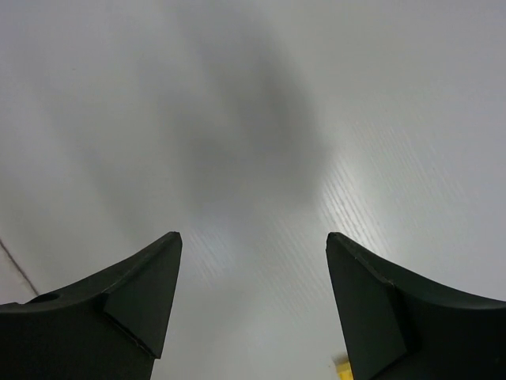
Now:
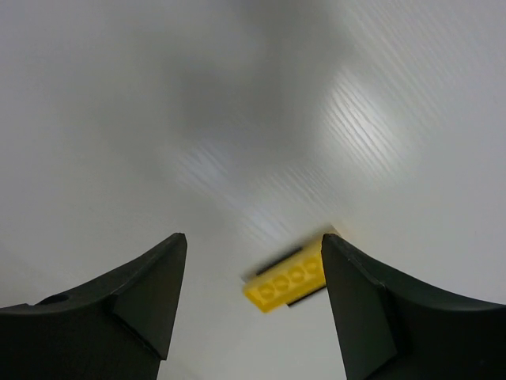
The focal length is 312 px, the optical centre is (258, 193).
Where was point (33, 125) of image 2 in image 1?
[210, 194]
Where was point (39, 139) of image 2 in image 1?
[209, 205]
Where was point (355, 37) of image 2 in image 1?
[470, 189]
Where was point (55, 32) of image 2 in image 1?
[261, 138]
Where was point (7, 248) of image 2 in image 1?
hidden
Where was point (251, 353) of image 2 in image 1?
out of view
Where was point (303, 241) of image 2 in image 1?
hidden
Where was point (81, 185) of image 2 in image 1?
[225, 247]
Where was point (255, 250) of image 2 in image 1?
hidden
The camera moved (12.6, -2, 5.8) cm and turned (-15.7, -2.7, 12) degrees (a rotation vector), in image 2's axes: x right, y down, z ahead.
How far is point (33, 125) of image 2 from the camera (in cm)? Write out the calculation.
Same point in image 1: (210, 194)
Lens distortion: small
Without the rotation = (210, 194) rotated by (15.7, 2.7, -12) degrees = (216, 116)
Shift in x = 216 - 33 = 183 px
Pixels from centre = 216 - 258 = -42 px
Depth = (focal length * move right - pixels from centre * move ahead) / shift = (312 * 12.6 - (-42) * 5.8) / 183 = (3931.2 - (-243.6)) / 183 = 4174.8 / 183 = 22.8 cm
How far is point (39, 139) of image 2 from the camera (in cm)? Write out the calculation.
Same point in image 1: (209, 205)
Lens distortion: small
Without the rotation = (209, 205) rotated by (15.7, 2.7, -12) degrees = (218, 128)
Shift in x = 218 - 39 = 179 px
Pixels from centre = 218 - 258 = -40 px
Depth = (focal length * move right - pixels from centre * move ahead) / shift = (312 * 12.6 - (-40) * 5.8) / 179 = (3931.2 - (-232)) / 179 = 4163.2 / 179 = 23.3 cm
